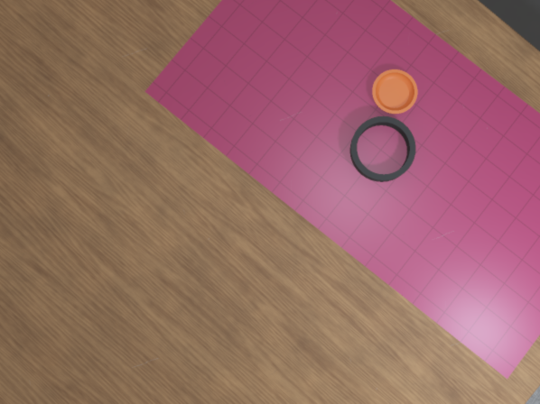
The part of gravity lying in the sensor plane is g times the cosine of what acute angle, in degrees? 84 deg
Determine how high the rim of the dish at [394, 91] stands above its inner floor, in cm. 0.9 centimetres
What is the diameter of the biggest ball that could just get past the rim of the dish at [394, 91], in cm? 5.7 centimetres
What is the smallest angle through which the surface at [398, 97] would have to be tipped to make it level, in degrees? 0 deg
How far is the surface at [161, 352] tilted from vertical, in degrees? 90 deg
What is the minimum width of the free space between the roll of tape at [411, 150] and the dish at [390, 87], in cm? 0.8 centimetres
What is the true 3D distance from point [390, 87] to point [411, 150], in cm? 10.4 centimetres
